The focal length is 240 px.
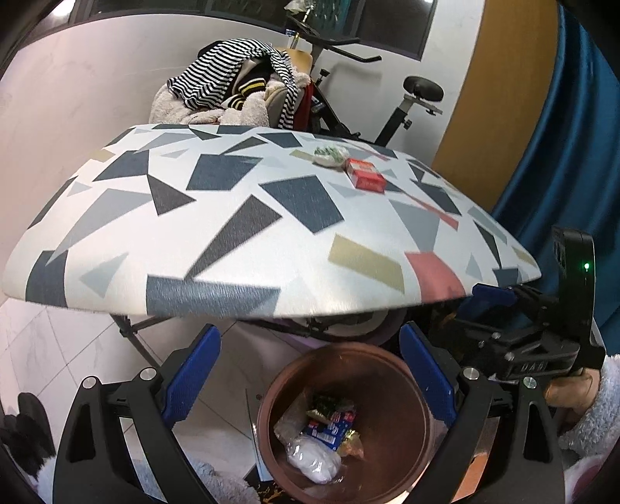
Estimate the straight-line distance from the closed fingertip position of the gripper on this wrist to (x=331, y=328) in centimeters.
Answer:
40.9

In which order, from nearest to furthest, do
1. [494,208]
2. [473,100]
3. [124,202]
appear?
[124,202] < [473,100] < [494,208]

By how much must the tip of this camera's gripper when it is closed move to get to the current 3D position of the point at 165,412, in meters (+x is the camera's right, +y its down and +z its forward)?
(-0.047, 0.016, -0.075)

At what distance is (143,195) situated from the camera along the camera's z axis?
25.7 cm

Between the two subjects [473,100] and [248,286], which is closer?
[248,286]

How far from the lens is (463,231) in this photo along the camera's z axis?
1.232 ft

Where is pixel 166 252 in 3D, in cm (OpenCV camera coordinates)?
(-13.6, -0.5, 19.9)

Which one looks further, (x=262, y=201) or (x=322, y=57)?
(x=322, y=57)

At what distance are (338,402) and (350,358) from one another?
18.2 cm

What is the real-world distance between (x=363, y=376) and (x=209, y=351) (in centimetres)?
36.0

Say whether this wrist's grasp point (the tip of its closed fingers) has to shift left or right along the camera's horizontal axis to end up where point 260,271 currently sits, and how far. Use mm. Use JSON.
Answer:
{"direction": "left", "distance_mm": 42}

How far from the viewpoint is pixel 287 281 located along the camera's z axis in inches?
8.25

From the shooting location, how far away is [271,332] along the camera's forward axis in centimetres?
70.0

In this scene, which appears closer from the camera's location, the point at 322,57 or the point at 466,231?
the point at 466,231

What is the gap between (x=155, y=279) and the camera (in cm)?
17.6

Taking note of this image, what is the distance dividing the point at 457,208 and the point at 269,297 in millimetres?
473

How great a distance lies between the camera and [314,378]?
0.378 metres

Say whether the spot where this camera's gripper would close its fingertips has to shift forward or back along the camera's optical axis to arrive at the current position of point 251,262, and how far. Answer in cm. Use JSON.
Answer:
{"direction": "forward", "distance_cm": 8.6}

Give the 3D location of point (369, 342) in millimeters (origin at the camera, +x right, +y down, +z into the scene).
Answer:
(148, 204, 540)

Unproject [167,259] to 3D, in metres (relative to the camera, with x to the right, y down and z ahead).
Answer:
(-0.131, 0.001, 0.194)

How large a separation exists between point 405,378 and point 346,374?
0.111 meters

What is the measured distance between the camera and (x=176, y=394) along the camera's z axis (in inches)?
2.57

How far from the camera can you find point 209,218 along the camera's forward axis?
0.249 metres

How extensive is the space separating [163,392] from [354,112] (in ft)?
5.193

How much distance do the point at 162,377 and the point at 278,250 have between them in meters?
0.177

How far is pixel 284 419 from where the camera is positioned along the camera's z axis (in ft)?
1.095

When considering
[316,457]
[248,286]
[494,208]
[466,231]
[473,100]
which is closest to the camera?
[248,286]
